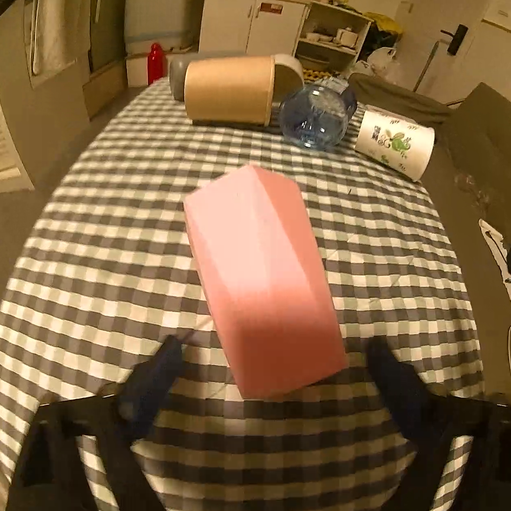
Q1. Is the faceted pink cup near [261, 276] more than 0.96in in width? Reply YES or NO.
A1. YES.

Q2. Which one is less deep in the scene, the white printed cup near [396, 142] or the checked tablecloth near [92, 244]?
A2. The checked tablecloth.

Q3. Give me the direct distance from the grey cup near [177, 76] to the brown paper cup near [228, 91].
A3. 4in.

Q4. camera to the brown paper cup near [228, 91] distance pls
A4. 8in.

